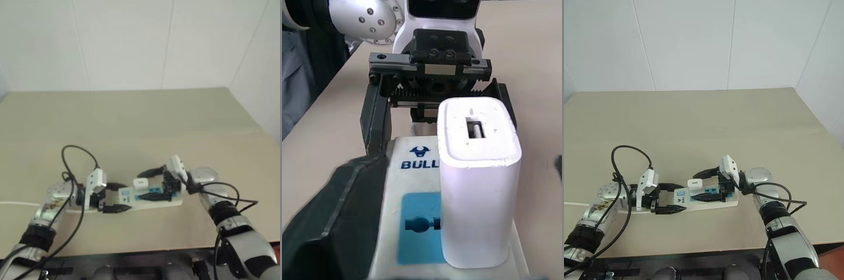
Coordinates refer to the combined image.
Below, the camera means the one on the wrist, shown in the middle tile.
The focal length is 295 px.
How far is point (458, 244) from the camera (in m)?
0.096
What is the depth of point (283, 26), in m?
0.279
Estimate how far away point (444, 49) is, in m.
0.175
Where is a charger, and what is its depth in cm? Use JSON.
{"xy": [478, 178], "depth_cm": 9.0}
